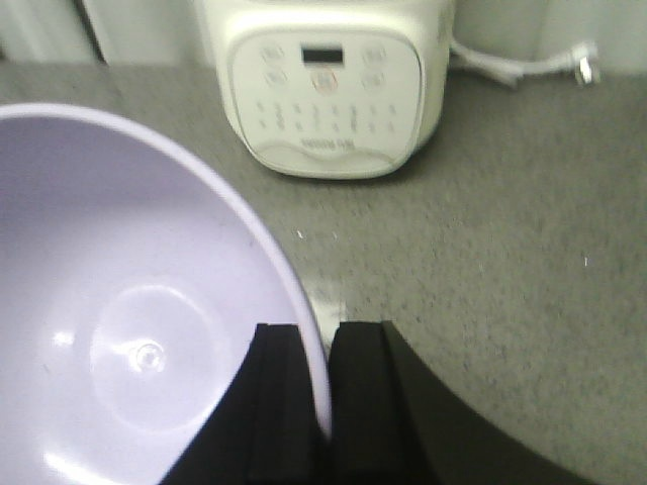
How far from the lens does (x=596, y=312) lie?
0.371 meters

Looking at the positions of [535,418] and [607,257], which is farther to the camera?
[607,257]

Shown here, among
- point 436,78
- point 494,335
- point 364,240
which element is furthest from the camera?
point 364,240

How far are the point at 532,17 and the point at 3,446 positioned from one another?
568 mm

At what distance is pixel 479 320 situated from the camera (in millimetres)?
370

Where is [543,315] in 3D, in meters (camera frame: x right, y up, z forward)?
(0.159, -0.066, 0.372)

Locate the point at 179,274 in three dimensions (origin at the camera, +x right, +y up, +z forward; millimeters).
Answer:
(-43, -15, 150)

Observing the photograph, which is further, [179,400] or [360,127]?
[360,127]

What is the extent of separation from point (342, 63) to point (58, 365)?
27.3 cm

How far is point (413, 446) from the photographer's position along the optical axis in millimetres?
70

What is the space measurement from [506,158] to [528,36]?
0.532 ft

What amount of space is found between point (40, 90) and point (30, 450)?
53.2 cm

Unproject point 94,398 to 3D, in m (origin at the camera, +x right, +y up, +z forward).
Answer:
(-0.071, -0.054, 0.157)

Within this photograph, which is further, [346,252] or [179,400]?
[346,252]

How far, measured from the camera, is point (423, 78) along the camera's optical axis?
1.209 ft

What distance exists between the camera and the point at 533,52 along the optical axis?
21.92 inches

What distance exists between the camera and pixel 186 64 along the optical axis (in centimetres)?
59.4

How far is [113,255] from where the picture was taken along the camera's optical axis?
151mm

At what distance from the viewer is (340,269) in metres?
0.404

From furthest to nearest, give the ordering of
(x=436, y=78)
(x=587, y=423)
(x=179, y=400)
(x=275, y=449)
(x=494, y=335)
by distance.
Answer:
(x=436, y=78) → (x=494, y=335) → (x=587, y=423) → (x=179, y=400) → (x=275, y=449)

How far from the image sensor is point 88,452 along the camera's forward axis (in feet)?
0.499

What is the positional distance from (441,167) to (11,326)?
38.8 cm

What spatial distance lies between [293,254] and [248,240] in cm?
28.6
